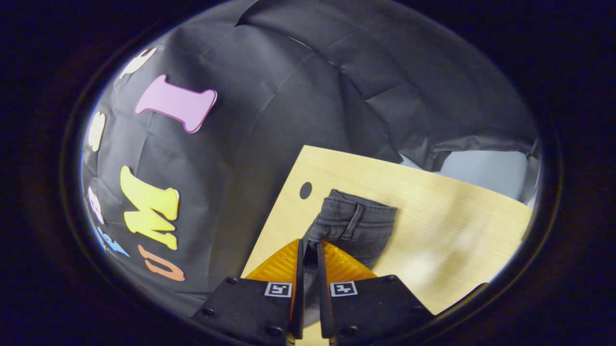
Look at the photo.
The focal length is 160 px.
Tell me the distance between the camera and the point at (276, 248). [inches] Number only.
17.3
Estimate how far from the lens the point at (226, 142) is. [inches] Number only.
16.3
From the camera, how far is the point at (260, 77), in inches? Number only.
16.0
Tell me the distance between the point at (226, 142) and the point at (276, 248). [inches] Number only.
16.1
By how much does the camera's distance to the point at (266, 212) exceed its distance to the point at (177, 167), in inches? Number only.
9.3
